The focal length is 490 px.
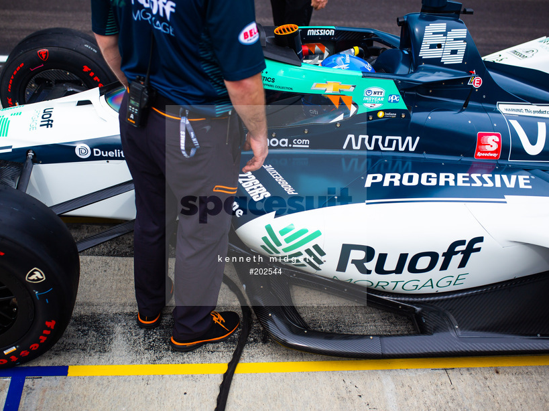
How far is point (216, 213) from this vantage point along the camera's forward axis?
1870mm

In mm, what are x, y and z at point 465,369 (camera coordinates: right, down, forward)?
(899, 775, 2309)

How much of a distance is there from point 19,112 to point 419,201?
6.91 ft

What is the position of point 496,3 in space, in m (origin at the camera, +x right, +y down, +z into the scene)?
(3.30, -3.00, 7.29)

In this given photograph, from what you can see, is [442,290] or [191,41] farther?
[442,290]

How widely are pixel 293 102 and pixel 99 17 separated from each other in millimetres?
993

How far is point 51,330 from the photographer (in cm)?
198

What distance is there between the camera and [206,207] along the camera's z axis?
1.83 metres

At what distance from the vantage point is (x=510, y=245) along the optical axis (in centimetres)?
221

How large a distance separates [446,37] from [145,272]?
6.14ft

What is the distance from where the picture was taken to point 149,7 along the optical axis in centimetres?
149

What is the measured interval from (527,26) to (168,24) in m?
6.73

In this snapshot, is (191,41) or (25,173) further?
(25,173)

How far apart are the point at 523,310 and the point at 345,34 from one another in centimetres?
186

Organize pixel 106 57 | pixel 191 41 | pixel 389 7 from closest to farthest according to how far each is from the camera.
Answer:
1. pixel 191 41
2. pixel 106 57
3. pixel 389 7

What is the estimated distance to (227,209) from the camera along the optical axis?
1.91 metres

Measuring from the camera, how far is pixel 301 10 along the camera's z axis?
11.4ft

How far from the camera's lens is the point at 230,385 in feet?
7.06

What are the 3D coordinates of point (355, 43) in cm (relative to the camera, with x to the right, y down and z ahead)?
(51, -102, 307)

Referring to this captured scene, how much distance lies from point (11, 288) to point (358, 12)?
6071 millimetres

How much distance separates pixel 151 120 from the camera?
1711mm

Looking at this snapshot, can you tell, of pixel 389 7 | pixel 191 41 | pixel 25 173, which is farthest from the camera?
pixel 389 7
